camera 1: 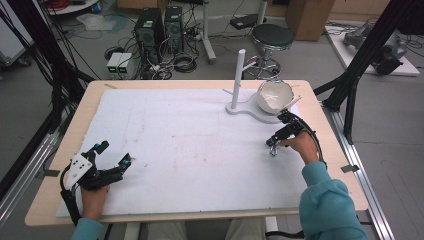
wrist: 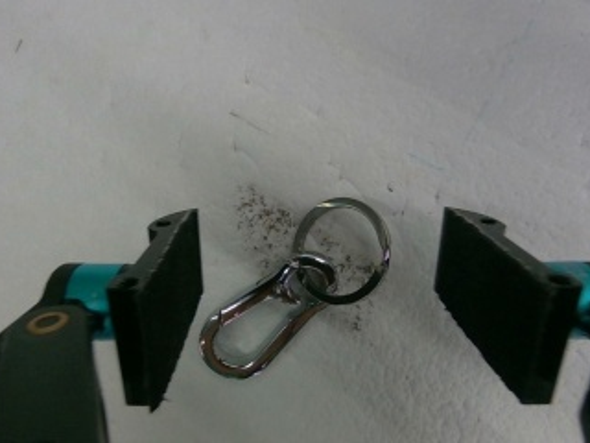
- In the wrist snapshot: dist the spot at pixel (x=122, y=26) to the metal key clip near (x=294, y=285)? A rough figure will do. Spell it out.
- ten centimetres
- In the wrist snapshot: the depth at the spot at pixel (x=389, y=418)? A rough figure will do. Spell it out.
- twelve centimetres
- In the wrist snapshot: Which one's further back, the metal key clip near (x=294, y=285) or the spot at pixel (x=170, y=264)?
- the metal key clip near (x=294, y=285)
